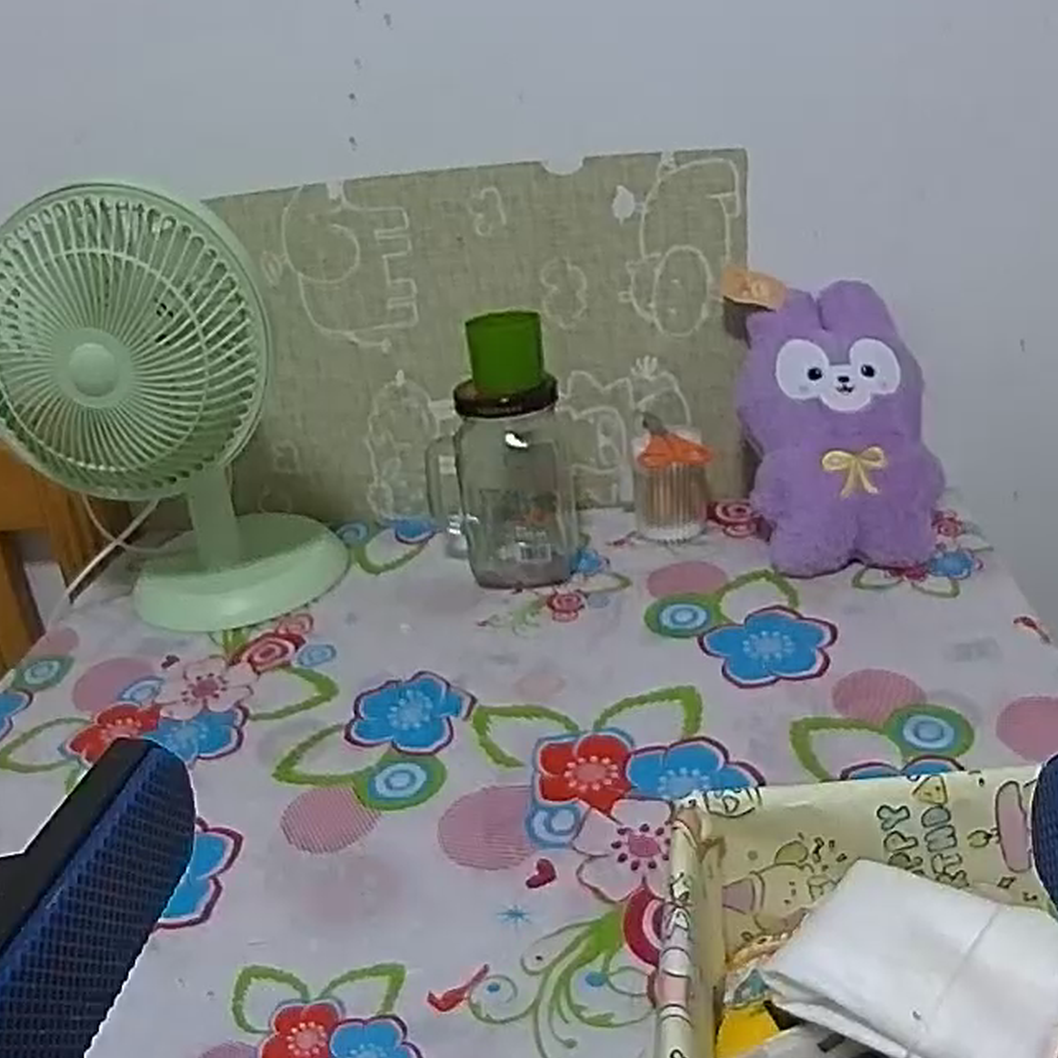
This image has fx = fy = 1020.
What's the purple plush's width (cm)? Say it as you would aloud.
Twelve centimetres

Which lies at the greater depth: the green desk fan or the purple plush?
The purple plush

